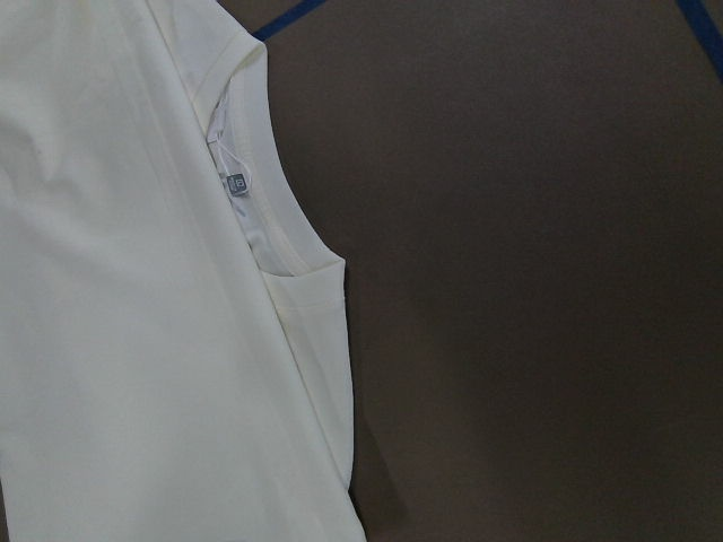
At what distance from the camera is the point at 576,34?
29.0 centimetres

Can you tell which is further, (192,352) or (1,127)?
(1,127)

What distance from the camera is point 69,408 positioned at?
1.278 feet

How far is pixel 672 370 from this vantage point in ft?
0.847

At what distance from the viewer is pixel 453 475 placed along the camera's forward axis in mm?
290

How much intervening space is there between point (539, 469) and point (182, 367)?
235mm

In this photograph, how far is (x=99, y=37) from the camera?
417mm

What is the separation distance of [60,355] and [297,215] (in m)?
0.221

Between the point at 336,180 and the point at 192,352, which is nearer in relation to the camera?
the point at 336,180

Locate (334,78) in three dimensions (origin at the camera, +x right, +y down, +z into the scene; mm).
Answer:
(-18, -124, 339)

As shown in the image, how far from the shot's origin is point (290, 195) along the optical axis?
0.342 m

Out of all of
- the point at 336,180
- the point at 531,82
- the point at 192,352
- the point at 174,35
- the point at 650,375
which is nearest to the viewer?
the point at 650,375

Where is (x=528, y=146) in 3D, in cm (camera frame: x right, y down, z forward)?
(9.3, -6.9, 29.3)

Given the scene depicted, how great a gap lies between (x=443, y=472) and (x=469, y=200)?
0.508ft

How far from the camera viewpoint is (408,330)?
1.005 ft

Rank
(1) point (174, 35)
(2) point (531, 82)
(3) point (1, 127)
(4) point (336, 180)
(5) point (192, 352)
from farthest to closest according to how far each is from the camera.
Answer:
(3) point (1, 127) → (1) point (174, 35) → (5) point (192, 352) → (4) point (336, 180) → (2) point (531, 82)

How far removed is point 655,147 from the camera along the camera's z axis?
10.64 inches

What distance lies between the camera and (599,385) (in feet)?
0.882

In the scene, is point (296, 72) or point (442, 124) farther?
point (296, 72)

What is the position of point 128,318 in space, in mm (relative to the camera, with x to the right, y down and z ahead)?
(-169, 36, 376)

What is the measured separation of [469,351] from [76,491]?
30.5cm

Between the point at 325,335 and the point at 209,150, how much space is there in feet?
0.518

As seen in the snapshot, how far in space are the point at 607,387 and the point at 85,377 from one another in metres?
0.352
